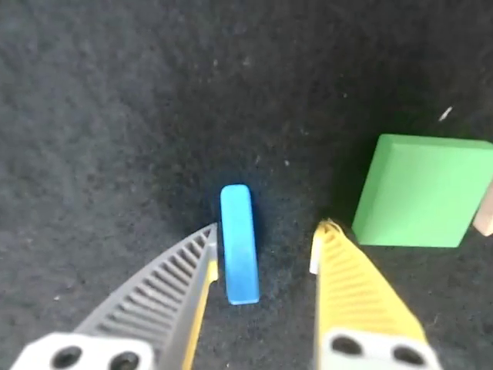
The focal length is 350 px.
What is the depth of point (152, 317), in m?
0.083
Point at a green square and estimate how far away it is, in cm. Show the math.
Position in the image: (420, 193)
Edges: (363, 188), (483, 197)
Size in pixels = √((483 − 363)² + (197 − 188)²) = 120 px
Real size ≈ 3.6 cm
Depth = focal length × real size ÷ size in pixels = 350 × 3.6 ÷ 120 = 10.5 cm
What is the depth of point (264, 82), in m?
0.090
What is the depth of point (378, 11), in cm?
8.5
